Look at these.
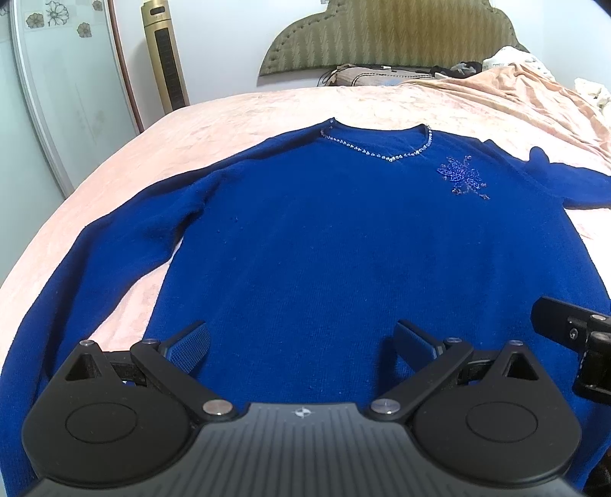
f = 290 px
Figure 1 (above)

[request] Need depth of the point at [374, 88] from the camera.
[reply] ~67.0 cm.
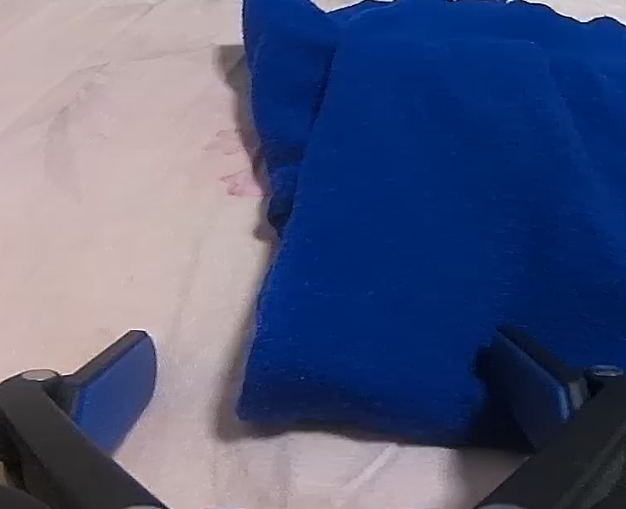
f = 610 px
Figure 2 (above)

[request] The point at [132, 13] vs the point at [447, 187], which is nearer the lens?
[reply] The point at [447, 187].
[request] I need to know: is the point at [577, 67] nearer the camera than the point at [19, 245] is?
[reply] No.
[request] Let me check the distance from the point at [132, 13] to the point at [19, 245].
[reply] ~19.6 cm.
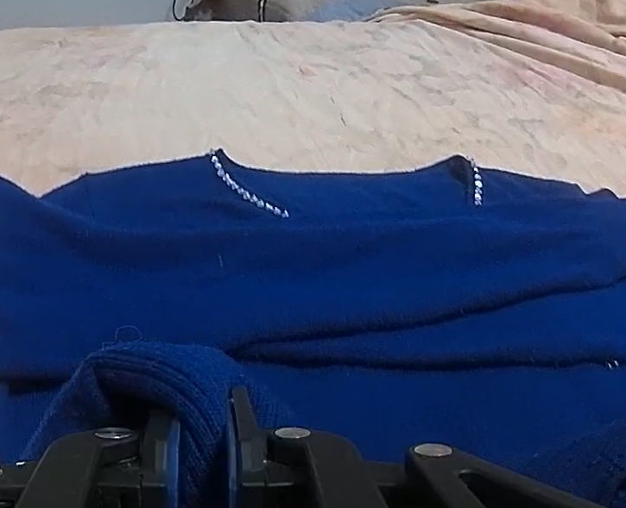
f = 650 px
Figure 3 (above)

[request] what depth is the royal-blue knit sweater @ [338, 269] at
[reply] ~33.5 cm.
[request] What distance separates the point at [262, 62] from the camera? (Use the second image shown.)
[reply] ~21.9 cm.
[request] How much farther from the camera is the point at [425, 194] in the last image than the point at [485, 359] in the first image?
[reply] 35.0 cm.
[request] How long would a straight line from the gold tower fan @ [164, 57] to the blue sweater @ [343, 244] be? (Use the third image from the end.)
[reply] ~130.3 cm.
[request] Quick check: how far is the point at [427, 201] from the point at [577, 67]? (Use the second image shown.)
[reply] ~11.3 cm.
